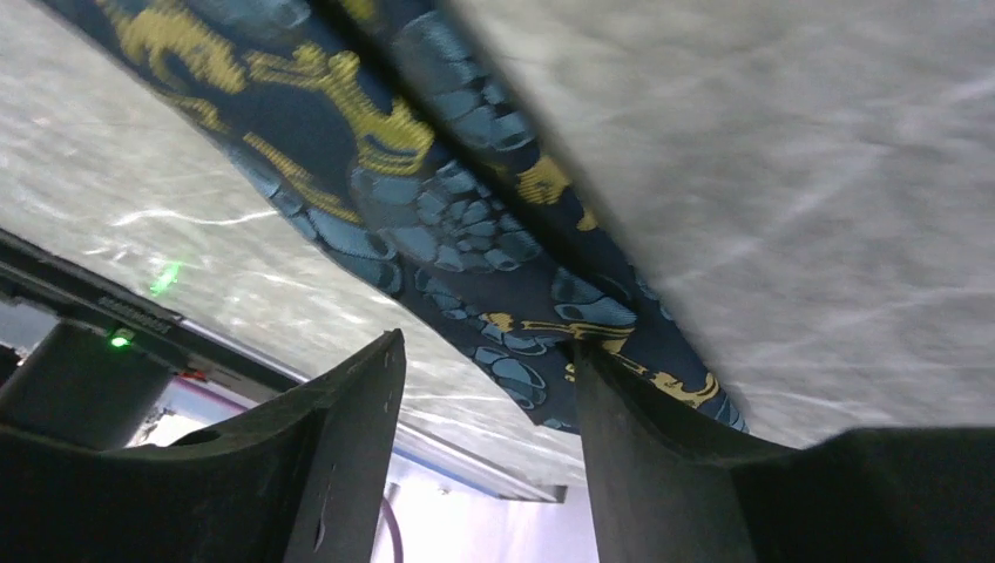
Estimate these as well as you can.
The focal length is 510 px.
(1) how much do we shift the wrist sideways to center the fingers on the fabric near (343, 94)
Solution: left by 0.022 metres
